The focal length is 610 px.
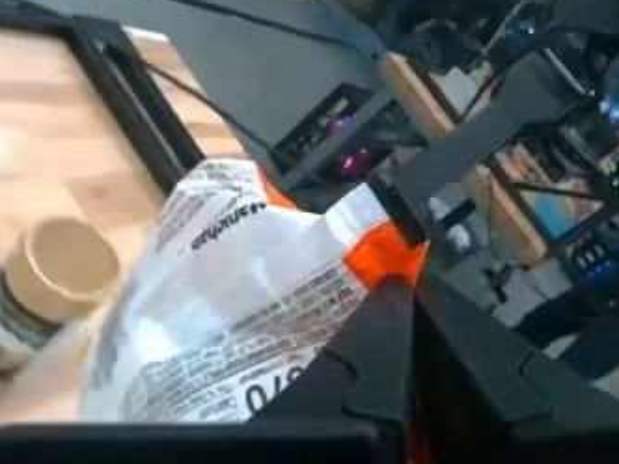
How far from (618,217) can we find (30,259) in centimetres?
187.5

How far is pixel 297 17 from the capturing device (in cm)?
453.5

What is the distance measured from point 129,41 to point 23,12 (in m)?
0.132

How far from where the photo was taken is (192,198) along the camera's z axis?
136 mm

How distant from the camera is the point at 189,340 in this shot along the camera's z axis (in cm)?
11.9

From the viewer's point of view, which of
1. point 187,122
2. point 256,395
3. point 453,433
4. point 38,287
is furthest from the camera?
point 187,122

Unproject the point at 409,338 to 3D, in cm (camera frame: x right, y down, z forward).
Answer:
(1.3, 1.4, 7.9)

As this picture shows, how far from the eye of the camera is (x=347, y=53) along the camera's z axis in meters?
4.919

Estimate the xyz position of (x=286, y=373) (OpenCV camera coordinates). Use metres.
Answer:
(-0.004, 0.025, 0.107)

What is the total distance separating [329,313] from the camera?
0.110 metres

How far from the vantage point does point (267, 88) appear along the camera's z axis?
10.917 feet

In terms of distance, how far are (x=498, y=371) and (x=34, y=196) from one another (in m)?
0.512

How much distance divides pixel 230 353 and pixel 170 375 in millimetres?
12

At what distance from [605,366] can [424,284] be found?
82.35 inches

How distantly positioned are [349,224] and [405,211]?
0.44 inches

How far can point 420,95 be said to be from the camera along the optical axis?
6.026 feet

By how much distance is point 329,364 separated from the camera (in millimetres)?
72

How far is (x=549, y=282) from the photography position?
7.717 ft

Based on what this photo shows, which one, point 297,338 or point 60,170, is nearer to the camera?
point 297,338

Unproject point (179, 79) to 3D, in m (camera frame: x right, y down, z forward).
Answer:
(-0.169, -0.202, 0.800)

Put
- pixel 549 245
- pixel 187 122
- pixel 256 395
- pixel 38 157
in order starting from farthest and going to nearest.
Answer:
pixel 549 245 → pixel 187 122 → pixel 38 157 → pixel 256 395

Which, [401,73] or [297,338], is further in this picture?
[401,73]

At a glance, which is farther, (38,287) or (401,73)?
(401,73)
